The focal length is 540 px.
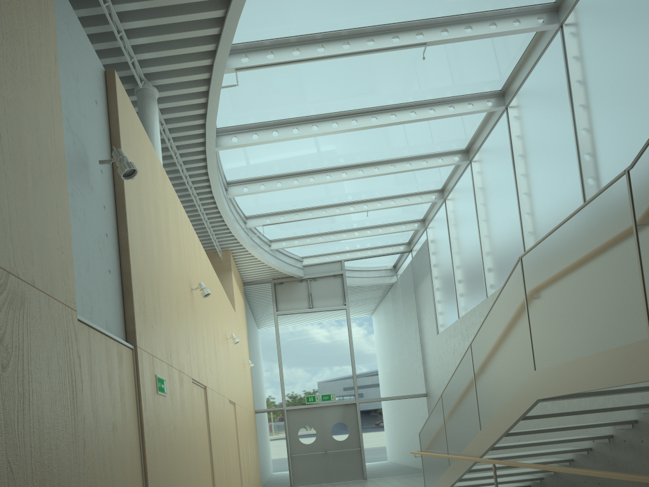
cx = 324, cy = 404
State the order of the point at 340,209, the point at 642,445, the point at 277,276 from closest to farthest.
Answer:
the point at 642,445 < the point at 340,209 < the point at 277,276

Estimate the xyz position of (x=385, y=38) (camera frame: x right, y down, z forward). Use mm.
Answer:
(727, -4345, 6400)

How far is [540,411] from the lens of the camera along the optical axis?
8013 mm

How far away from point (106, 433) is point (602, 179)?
588 centimetres

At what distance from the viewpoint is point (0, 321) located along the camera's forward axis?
204cm

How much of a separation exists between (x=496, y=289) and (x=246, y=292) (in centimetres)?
754

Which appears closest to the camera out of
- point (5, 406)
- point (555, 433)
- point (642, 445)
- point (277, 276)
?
point (5, 406)

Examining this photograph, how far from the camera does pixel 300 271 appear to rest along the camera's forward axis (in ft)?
48.2

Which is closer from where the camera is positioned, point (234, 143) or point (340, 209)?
point (234, 143)

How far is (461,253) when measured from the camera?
10.9 metres

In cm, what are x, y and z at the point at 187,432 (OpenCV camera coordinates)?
(-135, 28, 532)

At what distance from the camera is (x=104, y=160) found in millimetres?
3439

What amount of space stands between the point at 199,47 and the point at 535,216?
4875 millimetres

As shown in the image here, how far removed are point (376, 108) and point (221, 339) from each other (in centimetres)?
421

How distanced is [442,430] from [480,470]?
91 centimetres

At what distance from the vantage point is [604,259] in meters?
3.48

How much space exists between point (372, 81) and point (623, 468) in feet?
19.5

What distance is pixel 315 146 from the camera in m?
8.86

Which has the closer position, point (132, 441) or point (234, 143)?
point (132, 441)

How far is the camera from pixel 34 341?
2.30 meters

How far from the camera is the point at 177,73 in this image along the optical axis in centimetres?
586

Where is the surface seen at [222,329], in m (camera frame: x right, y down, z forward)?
(-1.70, -1.25, 8.94)

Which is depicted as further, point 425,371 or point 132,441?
point 425,371
